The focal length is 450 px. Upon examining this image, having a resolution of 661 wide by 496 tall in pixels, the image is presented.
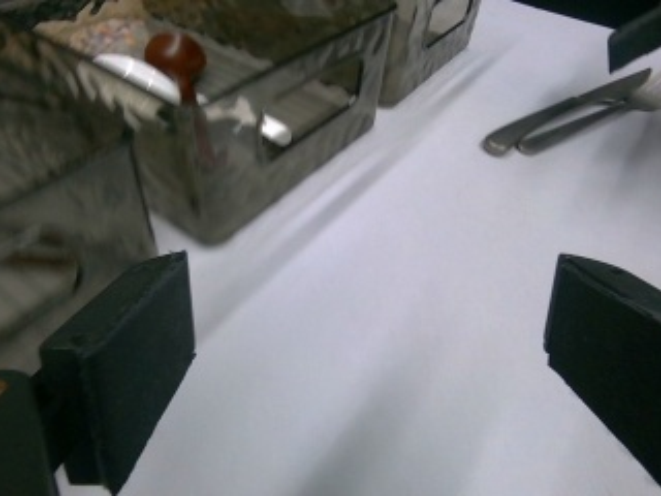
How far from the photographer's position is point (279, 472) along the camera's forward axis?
153mm

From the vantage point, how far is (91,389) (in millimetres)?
64

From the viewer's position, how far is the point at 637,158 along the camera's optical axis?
29.8 centimetres

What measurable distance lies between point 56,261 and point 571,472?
0.657ft

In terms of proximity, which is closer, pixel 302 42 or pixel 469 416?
pixel 469 416

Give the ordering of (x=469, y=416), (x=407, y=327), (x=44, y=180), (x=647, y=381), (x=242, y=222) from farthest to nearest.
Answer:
(x=242, y=222)
(x=407, y=327)
(x=469, y=416)
(x=44, y=180)
(x=647, y=381)

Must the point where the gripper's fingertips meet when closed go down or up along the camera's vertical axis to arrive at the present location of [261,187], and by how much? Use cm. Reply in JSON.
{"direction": "up", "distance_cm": 3.7}

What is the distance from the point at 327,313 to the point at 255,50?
9.13 inches

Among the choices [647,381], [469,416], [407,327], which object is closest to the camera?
[647,381]

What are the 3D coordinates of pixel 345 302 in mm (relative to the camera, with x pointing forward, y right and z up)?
(202, 7, -25)

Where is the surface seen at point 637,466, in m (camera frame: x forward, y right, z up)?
(0.164, 0.113, -0.081)

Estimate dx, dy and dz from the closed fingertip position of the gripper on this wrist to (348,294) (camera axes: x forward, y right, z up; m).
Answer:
(0.092, -0.002, -0.014)

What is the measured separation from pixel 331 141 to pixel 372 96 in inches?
1.71

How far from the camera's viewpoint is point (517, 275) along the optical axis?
0.221 metres

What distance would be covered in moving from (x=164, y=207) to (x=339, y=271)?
90mm

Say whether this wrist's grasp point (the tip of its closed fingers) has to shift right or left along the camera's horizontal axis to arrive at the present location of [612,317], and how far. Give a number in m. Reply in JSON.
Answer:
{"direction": "right", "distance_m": 0.039}

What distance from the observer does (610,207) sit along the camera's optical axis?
26.2cm

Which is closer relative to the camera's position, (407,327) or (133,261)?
(133,261)

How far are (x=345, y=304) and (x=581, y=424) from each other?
104mm

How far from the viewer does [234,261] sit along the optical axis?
212 millimetres

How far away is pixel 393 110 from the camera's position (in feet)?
1.027

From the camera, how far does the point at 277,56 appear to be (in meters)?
0.327

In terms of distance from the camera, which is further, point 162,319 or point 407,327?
point 407,327

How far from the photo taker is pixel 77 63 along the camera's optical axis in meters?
0.182

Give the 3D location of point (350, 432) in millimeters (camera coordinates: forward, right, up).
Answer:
(164, 7, -68)

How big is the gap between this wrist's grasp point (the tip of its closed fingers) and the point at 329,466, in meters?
0.081

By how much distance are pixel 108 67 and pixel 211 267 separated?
0.093 m
